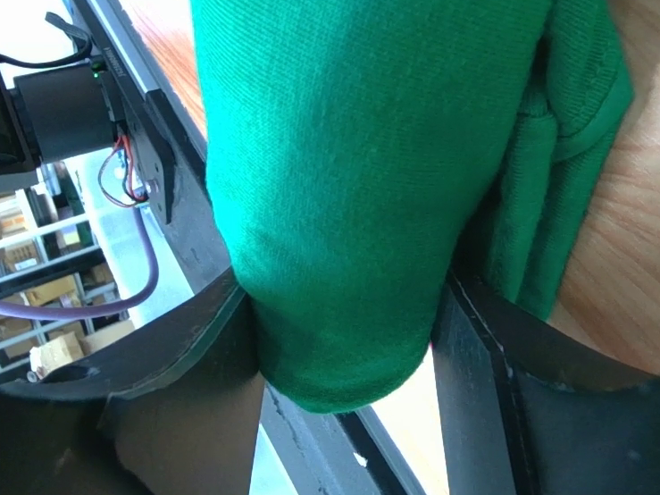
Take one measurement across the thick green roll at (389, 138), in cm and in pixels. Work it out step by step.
True size: about 7.4 cm
Endpoints: (209, 144), (616, 132)
Apparent size = sqrt((616 - 209)^2 + (144 - 132)^2) = 407 px
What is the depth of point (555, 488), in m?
0.060
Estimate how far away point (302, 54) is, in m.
0.089
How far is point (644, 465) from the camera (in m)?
0.043
